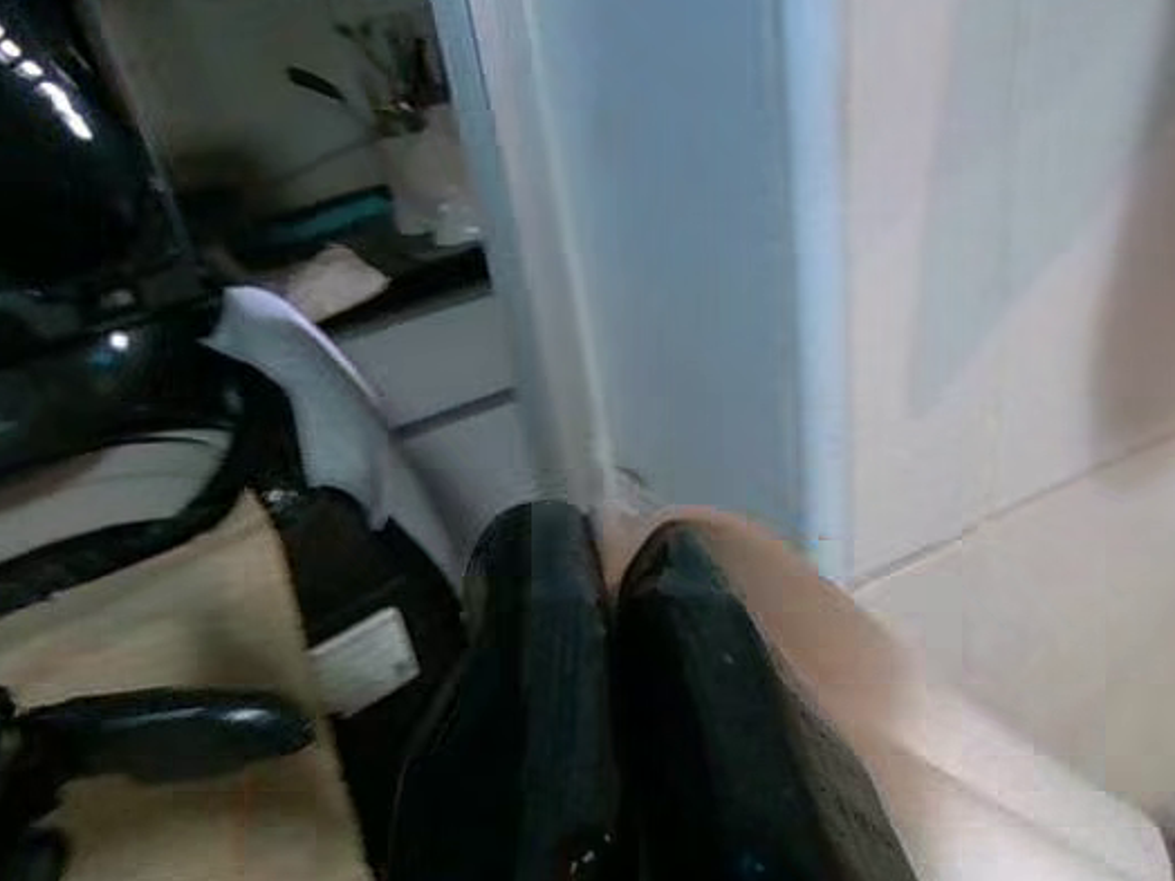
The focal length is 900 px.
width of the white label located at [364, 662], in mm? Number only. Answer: 53
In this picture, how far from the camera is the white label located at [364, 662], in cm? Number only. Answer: 48.3
